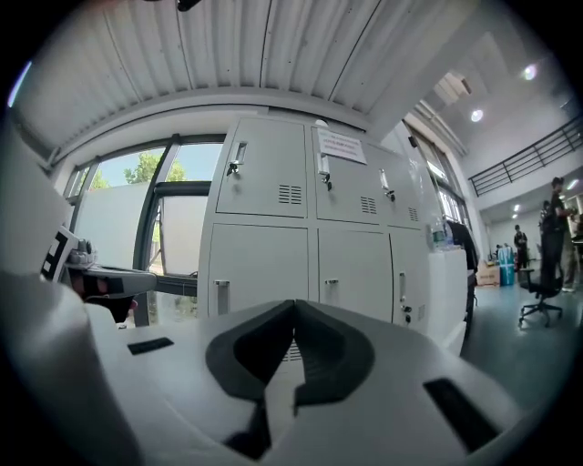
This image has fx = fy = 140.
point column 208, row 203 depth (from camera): 34.7 centimeters
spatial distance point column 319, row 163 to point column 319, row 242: 28.3 centimeters
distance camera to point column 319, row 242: 38.6 centimeters
